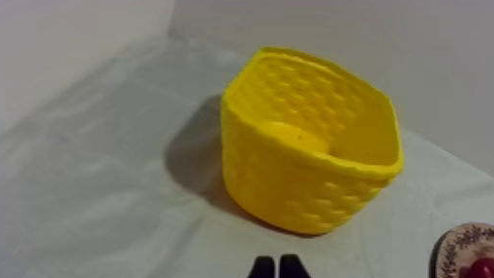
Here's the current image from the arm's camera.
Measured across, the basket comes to 0.176 m.
